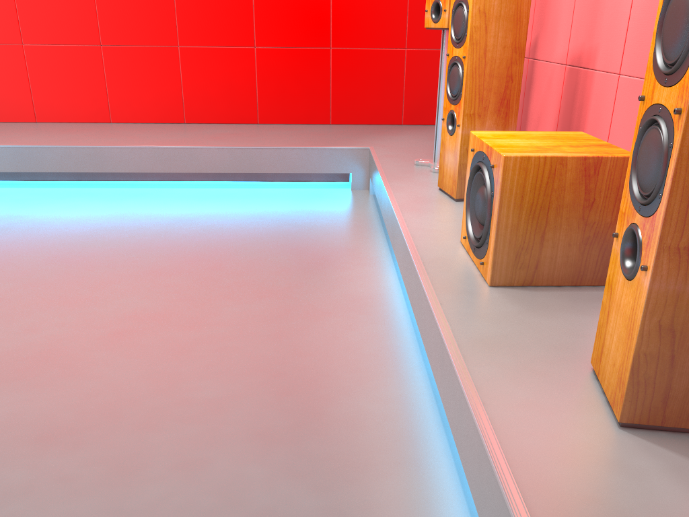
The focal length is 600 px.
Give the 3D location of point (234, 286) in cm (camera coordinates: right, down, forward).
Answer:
(-41, 10, 221)

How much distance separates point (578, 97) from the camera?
2.47 metres

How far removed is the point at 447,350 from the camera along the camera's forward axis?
1.31 meters

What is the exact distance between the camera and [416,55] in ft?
13.1

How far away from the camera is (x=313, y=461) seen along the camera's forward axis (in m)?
1.33

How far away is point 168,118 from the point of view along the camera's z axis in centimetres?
408

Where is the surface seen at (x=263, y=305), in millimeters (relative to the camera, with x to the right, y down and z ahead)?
(-280, 164, 2059)

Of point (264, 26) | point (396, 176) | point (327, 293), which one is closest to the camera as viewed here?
point (327, 293)

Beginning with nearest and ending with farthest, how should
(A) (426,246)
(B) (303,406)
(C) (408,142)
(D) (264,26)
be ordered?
(B) (303,406)
(A) (426,246)
(C) (408,142)
(D) (264,26)

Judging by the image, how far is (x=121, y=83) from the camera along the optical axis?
3.98m

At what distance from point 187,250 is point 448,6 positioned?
5.05ft

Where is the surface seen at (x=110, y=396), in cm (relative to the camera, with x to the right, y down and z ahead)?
(-61, 36, 156)

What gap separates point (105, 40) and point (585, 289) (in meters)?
3.50

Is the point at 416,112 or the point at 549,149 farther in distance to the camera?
the point at 416,112

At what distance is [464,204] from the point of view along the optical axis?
189 centimetres

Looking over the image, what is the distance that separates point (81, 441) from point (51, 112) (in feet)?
10.8

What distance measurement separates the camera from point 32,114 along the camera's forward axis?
4036 mm

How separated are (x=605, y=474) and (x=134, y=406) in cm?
110

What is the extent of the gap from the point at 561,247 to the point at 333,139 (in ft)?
7.33

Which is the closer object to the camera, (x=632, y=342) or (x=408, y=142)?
(x=632, y=342)

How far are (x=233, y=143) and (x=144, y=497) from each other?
2.52m

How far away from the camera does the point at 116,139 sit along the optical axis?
11.6 feet

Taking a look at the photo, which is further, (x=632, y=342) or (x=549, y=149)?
(x=549, y=149)
